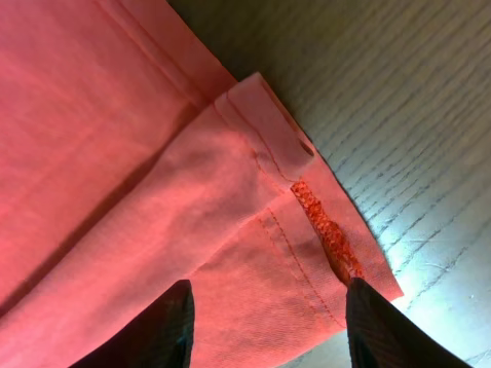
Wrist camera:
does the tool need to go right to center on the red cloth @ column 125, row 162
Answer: No.
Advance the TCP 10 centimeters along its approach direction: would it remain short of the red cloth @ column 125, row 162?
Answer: No.
